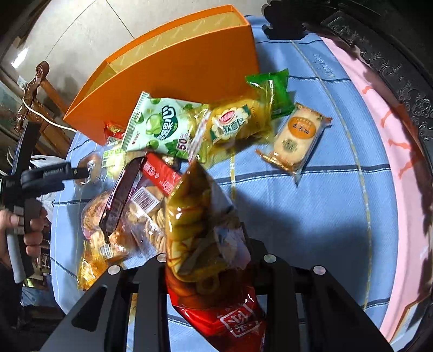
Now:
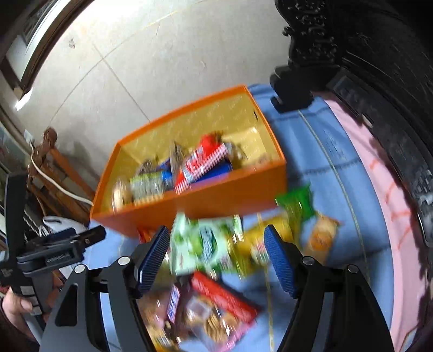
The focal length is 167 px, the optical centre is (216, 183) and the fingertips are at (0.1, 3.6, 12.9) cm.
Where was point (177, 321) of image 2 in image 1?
[117, 214]
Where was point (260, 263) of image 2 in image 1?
[222, 136]
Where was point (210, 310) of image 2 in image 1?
[157, 204]
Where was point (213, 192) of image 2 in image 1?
[177, 57]
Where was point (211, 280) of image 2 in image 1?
[165, 164]
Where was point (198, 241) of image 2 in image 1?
[158, 122]
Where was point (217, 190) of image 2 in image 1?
[181, 54]
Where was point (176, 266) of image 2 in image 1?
[129, 144]
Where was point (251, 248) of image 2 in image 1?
[213, 121]
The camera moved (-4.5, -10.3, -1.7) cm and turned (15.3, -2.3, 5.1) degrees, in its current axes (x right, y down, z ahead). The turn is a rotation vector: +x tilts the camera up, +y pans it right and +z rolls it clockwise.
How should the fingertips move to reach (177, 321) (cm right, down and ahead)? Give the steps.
Same point in image 1: (117, 214)
Lens distortion: large, but it has little effect on this depth
Corrected for the turn = (117, 214) rotated by (-15.3, 2.3, -5.1) degrees = (122, 272)
Parallax in x = 122 - 177 = -55 px
Pixels from centre = 122 - 216 = -94 px
Depth = (focal length * move right - pixels from centre * move ahead) / parallax = (167 * (-4.5) - (-94) * (-1.7)) / (-55) = (-751.5 - 159.8) / (-55) = -911.3 / (-55) = 16.6 cm
Right of the camera: about -5.4 cm
Down from the camera: about 19.0 cm
Offset = (right, down, depth) - fingertips = (-5.4, 19.0, 16.6) - (0.1, 3.6, 12.9) = (-5.5, 15.4, 3.7) cm
Is that point where the fingertips would close? no
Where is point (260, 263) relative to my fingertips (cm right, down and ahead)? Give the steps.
Same point in image 1: (222, 136)
Lens distortion: too large to triangulate
Estimated depth: about 18.9 cm
Right of the camera: about 5.6 cm
Down from the camera: about 10.1 cm
Offset = (right, down, depth) - fingertips = (5.6, 10.1, 18.9) - (0.1, 3.6, 12.9) = (5.5, 6.5, 6.0) cm
Is that point where the fingertips would close? no
